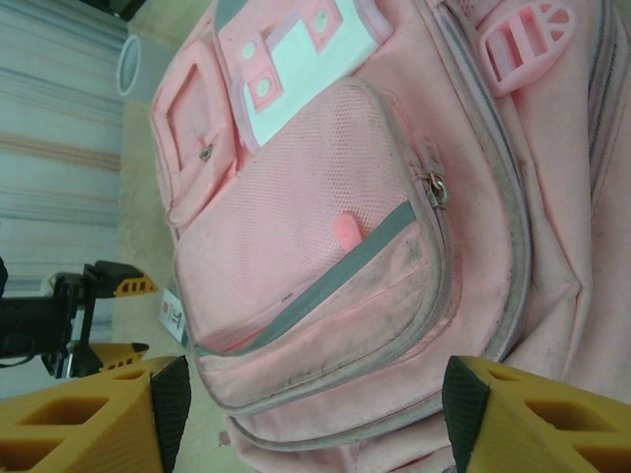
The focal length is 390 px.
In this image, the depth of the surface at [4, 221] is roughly 24 inches.
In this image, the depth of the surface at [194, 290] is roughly 12 inches.
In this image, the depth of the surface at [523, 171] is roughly 6 inches.
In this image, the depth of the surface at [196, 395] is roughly 18 inches.
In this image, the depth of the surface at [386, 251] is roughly 7 inches.
